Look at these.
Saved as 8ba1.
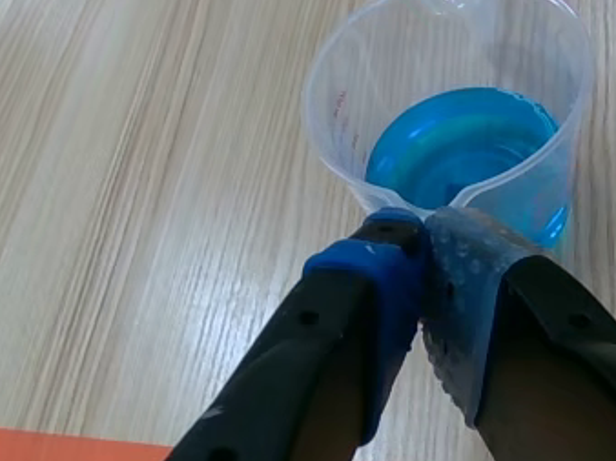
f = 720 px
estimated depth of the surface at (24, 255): 37.0 centimeters.
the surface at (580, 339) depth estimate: 8.6 centimeters.
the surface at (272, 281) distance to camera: 31.2 centimeters.
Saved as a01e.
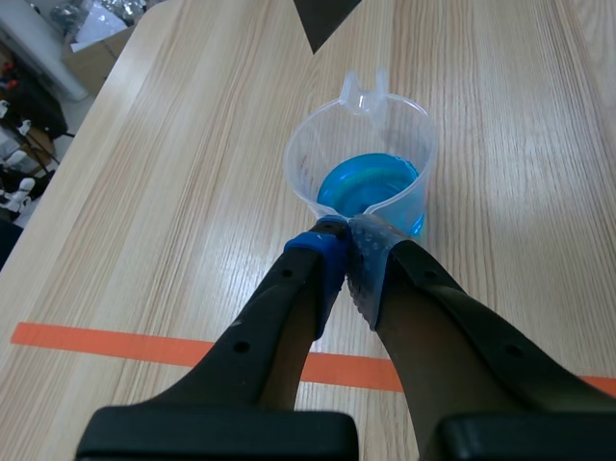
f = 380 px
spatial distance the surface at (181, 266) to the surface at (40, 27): 217.2 centimeters.
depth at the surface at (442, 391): 7.1 centimeters.
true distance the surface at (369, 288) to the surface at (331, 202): 18.8 centimeters.
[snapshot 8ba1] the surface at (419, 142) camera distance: 28.7 centimeters.
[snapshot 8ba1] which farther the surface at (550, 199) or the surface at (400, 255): The surface at (550, 199).
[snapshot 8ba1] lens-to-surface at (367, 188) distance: 21.0 centimeters.
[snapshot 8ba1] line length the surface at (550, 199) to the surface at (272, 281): 12.8 centimeters.
